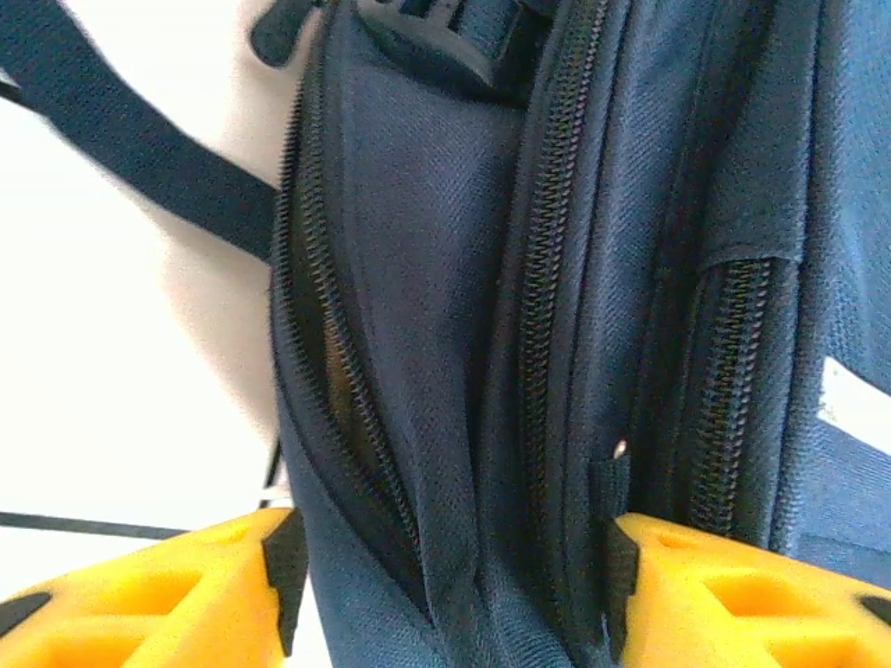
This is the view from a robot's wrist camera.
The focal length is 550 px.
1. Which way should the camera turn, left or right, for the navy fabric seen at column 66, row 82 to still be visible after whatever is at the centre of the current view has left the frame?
left
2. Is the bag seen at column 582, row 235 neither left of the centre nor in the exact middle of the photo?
yes
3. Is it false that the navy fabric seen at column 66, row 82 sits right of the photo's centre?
yes
